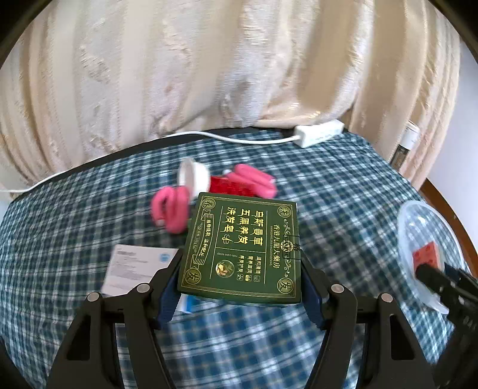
The estimated distance from the white cap at pixel (x=192, y=175) to the white card at pixel (x=134, y=266) is 13.2 cm.
Edge to edge, the dark green box at pixel (x=242, y=245) spans 6.4 cm.
Relative to the camera, the white card at pixel (x=134, y=266) sits at a depth of 16.1 cm.
Out of the white cap at pixel (x=192, y=175) and the dark green box at pixel (x=242, y=245), the one further from the camera is the white cap.
Measured from the camera, the power strip at pixel (x=318, y=133) is 37.9 cm away.
